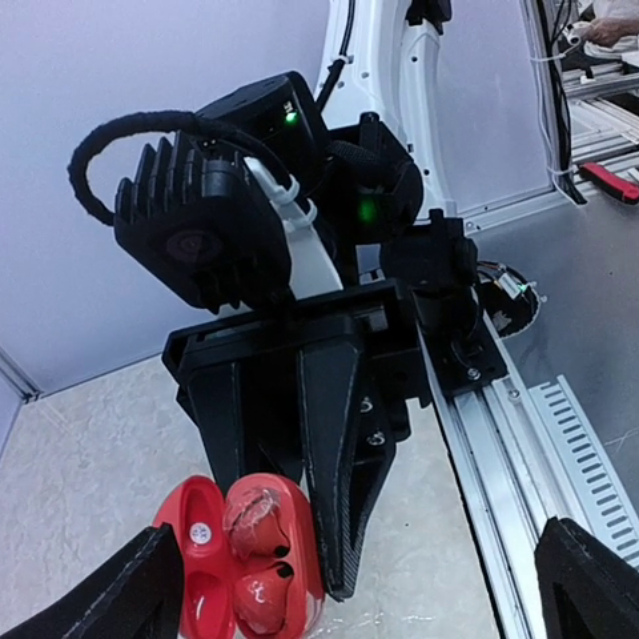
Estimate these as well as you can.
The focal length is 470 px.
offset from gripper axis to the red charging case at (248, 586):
Left: 3 centimetres, then down: 1 centimetre.
